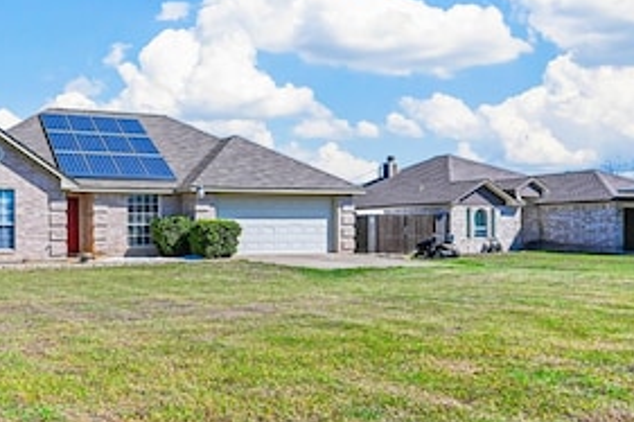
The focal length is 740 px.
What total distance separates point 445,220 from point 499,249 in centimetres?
357

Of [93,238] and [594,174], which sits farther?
[594,174]

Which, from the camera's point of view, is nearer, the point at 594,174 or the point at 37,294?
the point at 37,294

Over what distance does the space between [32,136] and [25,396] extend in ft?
68.7

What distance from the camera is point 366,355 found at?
24.4 feet

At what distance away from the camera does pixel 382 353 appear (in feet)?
24.9

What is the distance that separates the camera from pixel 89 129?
84.8ft

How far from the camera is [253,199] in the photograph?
26017mm

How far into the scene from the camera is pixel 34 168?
21.7 meters

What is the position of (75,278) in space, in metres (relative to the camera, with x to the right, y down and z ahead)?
(-5.46, 1.53, 16.17)

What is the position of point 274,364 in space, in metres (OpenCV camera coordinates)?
(-0.41, 1.42, 6.89)

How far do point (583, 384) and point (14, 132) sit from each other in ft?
74.1

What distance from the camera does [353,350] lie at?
25.1 feet

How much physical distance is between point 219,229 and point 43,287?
32.5 ft

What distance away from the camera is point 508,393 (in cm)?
617

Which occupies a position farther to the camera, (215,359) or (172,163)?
(172,163)

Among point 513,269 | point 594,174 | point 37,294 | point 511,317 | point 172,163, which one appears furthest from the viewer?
point 594,174

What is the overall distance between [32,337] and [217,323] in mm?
2348

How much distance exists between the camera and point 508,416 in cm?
556

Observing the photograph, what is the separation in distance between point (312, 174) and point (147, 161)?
6.05m

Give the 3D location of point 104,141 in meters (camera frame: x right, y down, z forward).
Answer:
(-7.49, -2.49, 25.55)

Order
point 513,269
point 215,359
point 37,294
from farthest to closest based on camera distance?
point 513,269 > point 37,294 > point 215,359

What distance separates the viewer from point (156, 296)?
491 inches
